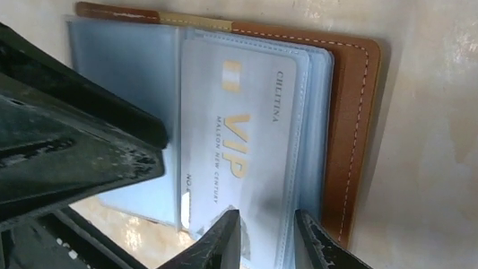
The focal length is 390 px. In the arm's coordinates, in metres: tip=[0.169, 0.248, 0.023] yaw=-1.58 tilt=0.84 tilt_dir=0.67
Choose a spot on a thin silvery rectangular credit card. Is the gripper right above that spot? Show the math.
Thin silvery rectangular credit card: at (239, 134)
Spot straight below the gripper: (273, 214)
Gap right in the image ≈ -0.014 m
Gap up in the image ≈ 0.031 m
Image right, in the arm's axes = (cos(yaw), sin(yaw)) = (cos(-1.58), sin(-1.58)) = (-0.009, -1.000)
Image up, in the arm's axes = (-sin(yaw), cos(yaw)) = (1.000, -0.009)
Move = gap right × image right + gap up × image up = -0.014 × (-0.009, -1.000) + 0.031 × (1.000, -0.009) = (0.031, 0.014) m
New position = tip + move = (0.169, 0.248) + (0.031, 0.014) = (0.200, 0.262) m
Length of the move = √(0.031² + 0.014²) = 0.034 m
Lined up (within 0.02 m)? 0.034 ≥ 0.02, so no
